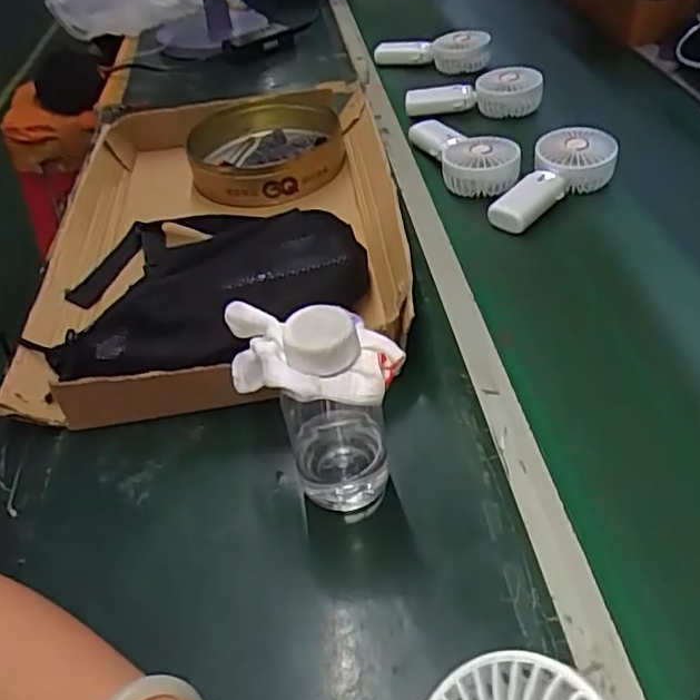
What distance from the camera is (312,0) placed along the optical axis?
3.954ft

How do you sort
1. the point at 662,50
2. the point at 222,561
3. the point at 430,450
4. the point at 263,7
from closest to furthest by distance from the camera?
1. the point at 222,561
2. the point at 430,450
3. the point at 662,50
4. the point at 263,7

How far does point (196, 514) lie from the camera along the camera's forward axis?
0.480 metres

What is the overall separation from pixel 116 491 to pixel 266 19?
0.926 m

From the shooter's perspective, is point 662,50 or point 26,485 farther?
point 662,50

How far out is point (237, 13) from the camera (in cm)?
118.4

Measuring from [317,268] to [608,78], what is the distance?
0.599 metres

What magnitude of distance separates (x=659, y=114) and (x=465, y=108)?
25.3 centimetres

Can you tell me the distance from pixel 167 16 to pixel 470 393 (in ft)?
3.138

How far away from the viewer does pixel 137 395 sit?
1.701ft

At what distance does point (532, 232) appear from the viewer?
0.730 m

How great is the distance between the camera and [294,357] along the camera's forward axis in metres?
0.385

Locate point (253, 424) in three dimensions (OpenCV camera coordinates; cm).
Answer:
(-7.7, 6.0, 53.9)

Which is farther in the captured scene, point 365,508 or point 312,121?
point 312,121

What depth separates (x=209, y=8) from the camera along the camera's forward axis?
109.7 centimetres

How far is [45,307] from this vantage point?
2.081ft

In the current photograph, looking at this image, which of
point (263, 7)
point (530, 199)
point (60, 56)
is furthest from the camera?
point (60, 56)

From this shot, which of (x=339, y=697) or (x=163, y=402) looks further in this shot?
(x=163, y=402)

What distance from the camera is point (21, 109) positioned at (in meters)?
1.372

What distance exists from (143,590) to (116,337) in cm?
21.4

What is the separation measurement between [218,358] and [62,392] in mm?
120

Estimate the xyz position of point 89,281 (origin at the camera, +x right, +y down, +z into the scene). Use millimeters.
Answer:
(-257, -68, 666)

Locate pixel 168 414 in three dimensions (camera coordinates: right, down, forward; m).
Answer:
(-0.145, 0.052, 0.541)
